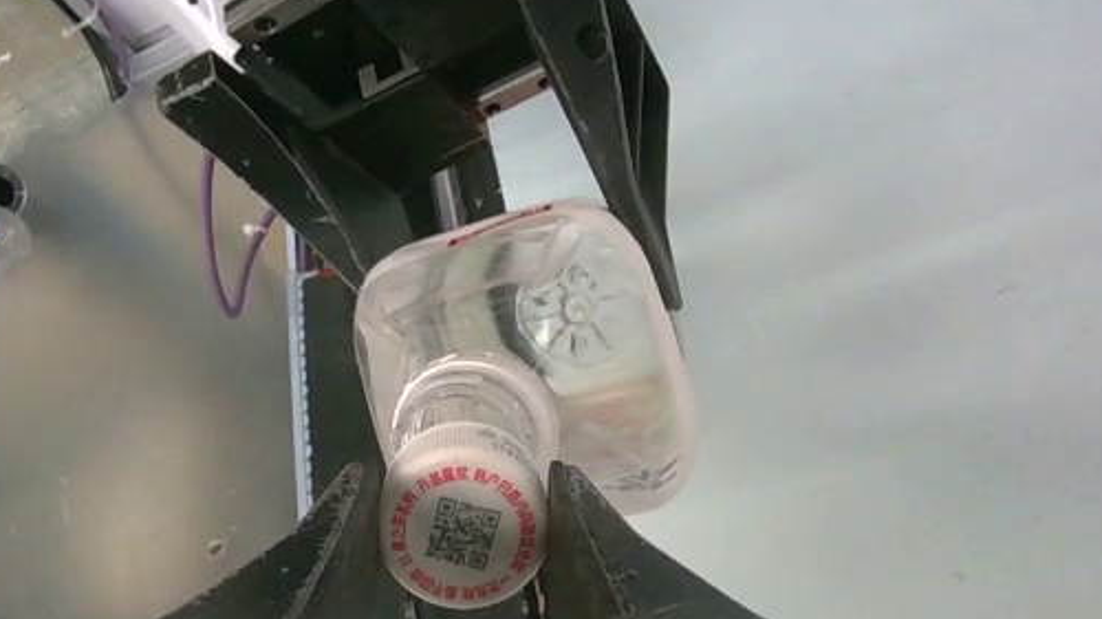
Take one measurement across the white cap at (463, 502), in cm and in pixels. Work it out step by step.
Physical size ≈ 3.1 cm
Endpoints: (463, 421), (463, 609)
Size in the image = 609 - 421 = 188 px
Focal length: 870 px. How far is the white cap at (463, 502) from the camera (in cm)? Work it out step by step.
Distance = focal length × physical size / size in the image = 870 × 3.1 / 188 = 14.3 cm
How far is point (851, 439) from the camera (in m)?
0.414
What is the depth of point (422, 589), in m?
0.143
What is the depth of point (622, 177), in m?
0.237
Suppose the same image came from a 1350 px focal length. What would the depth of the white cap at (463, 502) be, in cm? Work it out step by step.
Distance = focal length × physical size / size in the image = 1350 × 3.1 / 188 = 22.3 cm
